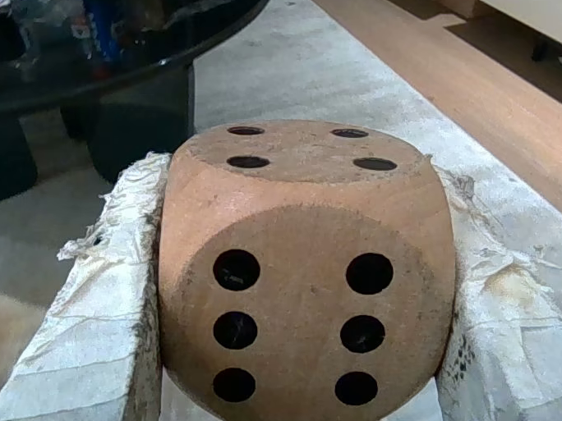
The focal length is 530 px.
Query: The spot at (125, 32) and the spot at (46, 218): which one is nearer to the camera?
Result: The spot at (125, 32).
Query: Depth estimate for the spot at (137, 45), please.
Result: 72.0 cm.
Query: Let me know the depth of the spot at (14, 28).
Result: 77.6 cm.
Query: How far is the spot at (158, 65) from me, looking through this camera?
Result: 67.5 cm.
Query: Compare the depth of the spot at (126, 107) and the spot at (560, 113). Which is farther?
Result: The spot at (560, 113).
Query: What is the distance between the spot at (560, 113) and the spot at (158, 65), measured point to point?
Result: 111.9 cm.
